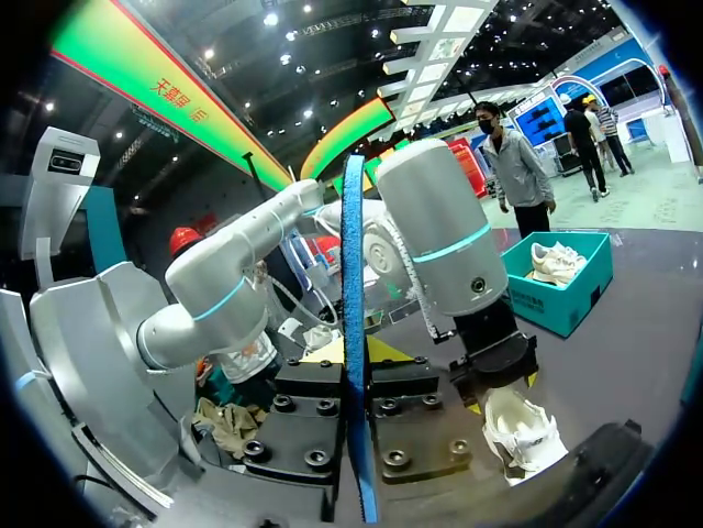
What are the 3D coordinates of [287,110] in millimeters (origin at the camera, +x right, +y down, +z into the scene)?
(-2053, -4236, 5769)

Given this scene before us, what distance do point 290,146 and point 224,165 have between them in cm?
240.6

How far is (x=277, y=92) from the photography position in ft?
16.354

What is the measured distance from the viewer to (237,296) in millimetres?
337

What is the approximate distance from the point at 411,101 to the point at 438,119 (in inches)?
60.90

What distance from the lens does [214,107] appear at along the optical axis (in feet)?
13.494

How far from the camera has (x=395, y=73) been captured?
5.480 meters

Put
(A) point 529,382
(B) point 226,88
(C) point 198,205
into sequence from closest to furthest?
(A) point 529,382 < (B) point 226,88 < (C) point 198,205

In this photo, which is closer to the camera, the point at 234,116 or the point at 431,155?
the point at 431,155

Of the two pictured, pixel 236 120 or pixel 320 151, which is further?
pixel 320 151

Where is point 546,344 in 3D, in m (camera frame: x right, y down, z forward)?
(0.463, 0.223, 0.391)

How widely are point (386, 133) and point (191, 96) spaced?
659.8 cm

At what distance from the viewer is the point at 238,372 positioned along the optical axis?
106.8 centimetres

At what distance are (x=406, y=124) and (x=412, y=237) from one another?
9.105 meters

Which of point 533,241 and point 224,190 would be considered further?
point 224,190

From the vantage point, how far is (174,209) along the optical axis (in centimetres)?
585.8

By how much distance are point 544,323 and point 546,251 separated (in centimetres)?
29.0

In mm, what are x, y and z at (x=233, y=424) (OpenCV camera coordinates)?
(-852, 1183, 1119)

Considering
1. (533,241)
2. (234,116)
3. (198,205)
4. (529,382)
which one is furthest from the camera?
(198,205)

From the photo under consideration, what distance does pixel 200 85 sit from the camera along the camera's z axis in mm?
3353

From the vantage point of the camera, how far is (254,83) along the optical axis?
14.157 ft

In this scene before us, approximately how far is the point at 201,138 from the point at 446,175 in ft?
22.647

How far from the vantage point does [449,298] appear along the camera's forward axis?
0.738ft
